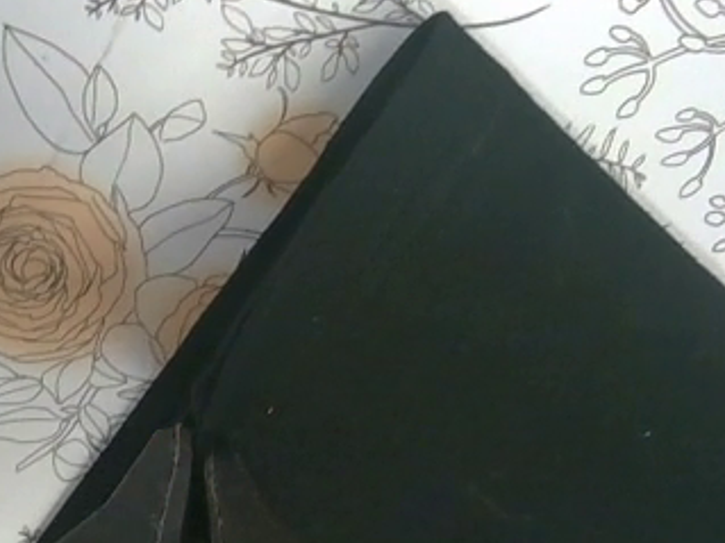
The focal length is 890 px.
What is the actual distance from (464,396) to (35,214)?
0.097 m

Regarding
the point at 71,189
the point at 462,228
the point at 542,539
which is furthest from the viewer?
the point at 542,539

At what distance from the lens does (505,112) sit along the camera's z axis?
0.602 ft

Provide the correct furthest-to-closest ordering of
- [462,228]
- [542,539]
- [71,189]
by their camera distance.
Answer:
[542,539] → [462,228] → [71,189]

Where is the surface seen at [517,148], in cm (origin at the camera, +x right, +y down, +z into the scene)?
(2.9, -2.4, 18.6)

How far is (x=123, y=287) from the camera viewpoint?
172 mm

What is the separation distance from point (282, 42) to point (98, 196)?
0.147 ft

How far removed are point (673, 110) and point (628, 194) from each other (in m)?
0.018

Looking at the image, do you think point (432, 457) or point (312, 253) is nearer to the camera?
point (312, 253)

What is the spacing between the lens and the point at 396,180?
0.178m

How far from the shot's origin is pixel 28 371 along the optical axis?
170mm

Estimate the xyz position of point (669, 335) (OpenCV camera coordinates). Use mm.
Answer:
(66, 14, 208)

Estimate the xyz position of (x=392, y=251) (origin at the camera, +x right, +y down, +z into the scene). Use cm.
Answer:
(0.5, -0.4, 18.1)

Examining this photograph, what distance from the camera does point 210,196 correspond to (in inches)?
6.80

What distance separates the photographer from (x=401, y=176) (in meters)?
0.178

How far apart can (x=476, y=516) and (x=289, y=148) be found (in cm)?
9.3

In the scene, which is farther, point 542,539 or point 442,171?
point 542,539

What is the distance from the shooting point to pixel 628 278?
7.91 inches

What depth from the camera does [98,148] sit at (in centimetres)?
16.4

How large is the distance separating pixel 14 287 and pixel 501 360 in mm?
101

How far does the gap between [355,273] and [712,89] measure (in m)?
0.081

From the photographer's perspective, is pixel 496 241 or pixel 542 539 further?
pixel 542 539

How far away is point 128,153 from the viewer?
16.6 cm
